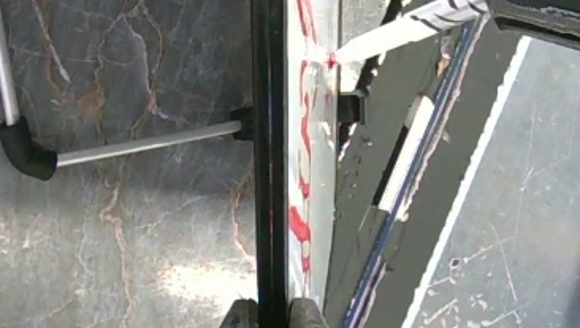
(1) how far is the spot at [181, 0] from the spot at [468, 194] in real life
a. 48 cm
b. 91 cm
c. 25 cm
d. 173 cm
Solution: c
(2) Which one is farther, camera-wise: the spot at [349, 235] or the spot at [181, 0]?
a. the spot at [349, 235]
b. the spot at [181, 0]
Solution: a
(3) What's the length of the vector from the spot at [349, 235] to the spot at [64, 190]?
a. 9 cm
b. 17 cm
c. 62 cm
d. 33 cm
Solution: b
